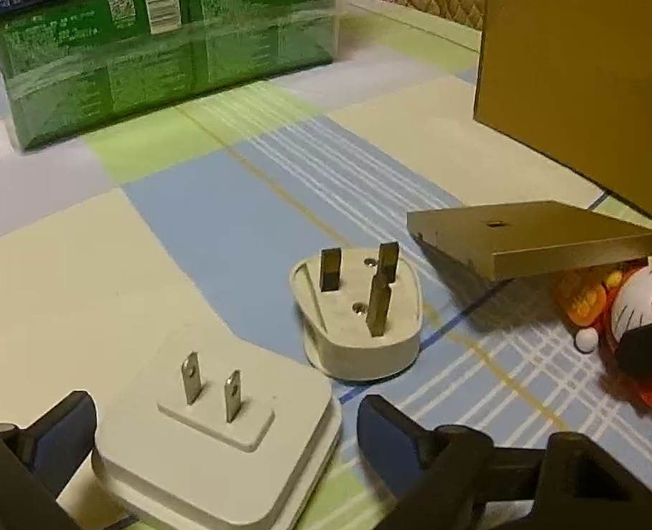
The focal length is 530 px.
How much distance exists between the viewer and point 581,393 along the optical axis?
0.615ft

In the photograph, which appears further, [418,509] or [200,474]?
[200,474]

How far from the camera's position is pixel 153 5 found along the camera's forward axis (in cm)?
30.1

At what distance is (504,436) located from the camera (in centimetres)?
17.3

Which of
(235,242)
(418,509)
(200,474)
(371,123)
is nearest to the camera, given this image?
(418,509)

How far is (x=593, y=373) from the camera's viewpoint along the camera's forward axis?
0.639 feet

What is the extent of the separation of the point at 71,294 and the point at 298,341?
0.101 metres

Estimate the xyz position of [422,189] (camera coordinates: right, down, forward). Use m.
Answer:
(0.053, -0.041, 0.287)

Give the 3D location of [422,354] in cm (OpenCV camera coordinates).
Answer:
(3.8, 3.4, 20.0)

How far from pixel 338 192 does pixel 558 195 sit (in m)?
0.132

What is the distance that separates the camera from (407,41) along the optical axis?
0.487 metres

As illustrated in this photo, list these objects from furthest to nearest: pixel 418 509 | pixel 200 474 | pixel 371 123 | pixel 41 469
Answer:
pixel 371 123 > pixel 200 474 > pixel 41 469 > pixel 418 509

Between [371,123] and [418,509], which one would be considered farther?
[371,123]

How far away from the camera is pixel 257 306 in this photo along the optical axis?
0.701 ft

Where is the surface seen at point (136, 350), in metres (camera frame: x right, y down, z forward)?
(-0.071, 0.033, 0.192)

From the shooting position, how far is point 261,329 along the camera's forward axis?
20.5 cm

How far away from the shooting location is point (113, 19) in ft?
0.950

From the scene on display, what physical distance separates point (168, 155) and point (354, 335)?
182 millimetres

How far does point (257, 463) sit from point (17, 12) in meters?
0.284

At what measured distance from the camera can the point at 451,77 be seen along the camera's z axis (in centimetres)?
41.7

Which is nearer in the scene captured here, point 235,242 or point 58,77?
point 235,242

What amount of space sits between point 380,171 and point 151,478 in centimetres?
21.6

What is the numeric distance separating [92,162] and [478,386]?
0.247m
